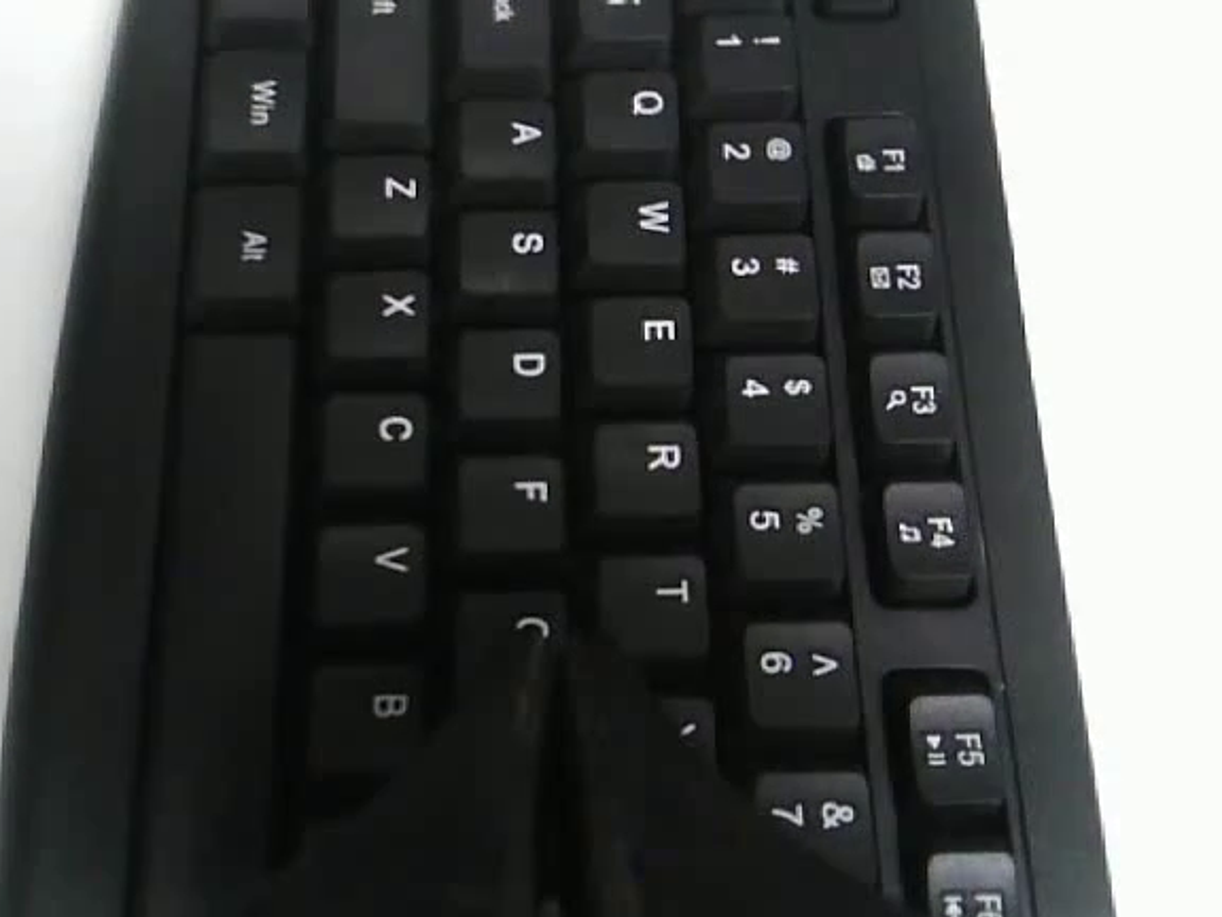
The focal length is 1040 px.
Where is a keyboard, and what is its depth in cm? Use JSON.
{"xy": [493, 317], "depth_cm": 15.4}
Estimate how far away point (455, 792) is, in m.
0.079
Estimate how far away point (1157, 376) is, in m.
0.174
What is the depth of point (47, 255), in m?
0.174
